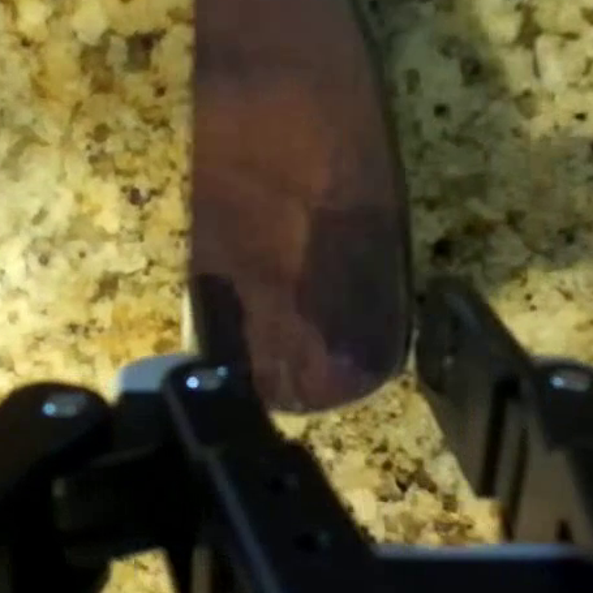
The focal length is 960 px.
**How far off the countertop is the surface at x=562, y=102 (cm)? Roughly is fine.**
around 0 cm

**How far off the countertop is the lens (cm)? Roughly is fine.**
around 24 cm

